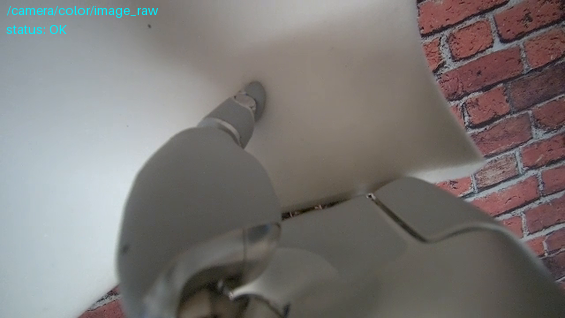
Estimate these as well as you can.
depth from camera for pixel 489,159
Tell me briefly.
17.4 inches.
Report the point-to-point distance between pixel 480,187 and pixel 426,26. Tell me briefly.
They're about 13.9 inches apart.
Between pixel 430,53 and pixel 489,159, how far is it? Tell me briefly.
That's roughly 10.1 inches.
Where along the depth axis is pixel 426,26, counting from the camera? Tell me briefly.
Roughly 16.0 inches.
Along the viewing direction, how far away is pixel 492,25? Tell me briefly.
I'd estimate 15.9 inches.
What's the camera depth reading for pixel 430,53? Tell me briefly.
Depth: 16.2 inches.
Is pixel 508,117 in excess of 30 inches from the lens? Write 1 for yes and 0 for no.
0
